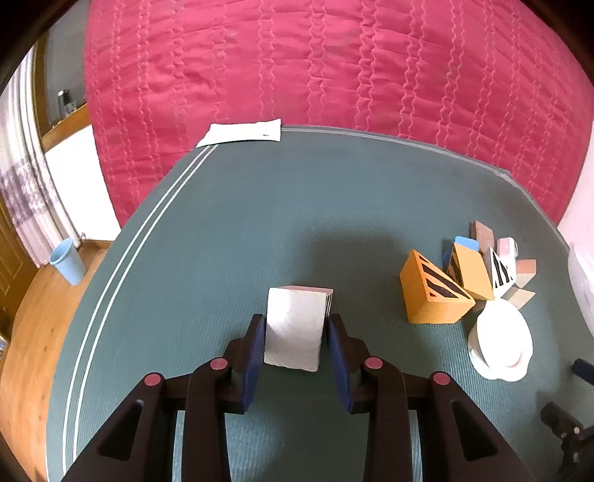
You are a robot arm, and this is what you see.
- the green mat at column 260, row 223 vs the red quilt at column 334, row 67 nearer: the green mat
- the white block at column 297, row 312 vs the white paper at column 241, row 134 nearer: the white block
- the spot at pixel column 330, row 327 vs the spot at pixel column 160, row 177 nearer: the spot at pixel column 330, row 327
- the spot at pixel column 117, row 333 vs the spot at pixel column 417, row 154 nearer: the spot at pixel column 117, row 333
